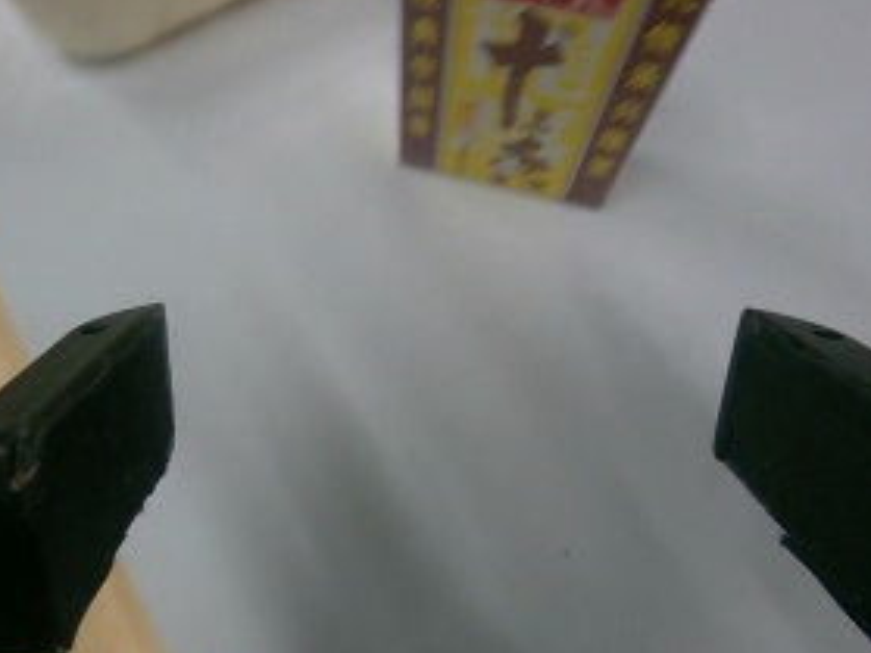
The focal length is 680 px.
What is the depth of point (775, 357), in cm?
8.6
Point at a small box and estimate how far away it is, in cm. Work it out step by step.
Location: (551, 20)
Edge pixels: (405, 67), (670, 71)
Size in the image = sqrt((670 - 405)^2 + (71 - 67)^2) = 265 px
Actual size: about 5.9 cm
Depth = focal length * actual size / size in the image = 680 * 5.9 / 265 = 15.1 cm
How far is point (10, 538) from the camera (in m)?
0.063
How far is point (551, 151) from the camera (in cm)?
17.5
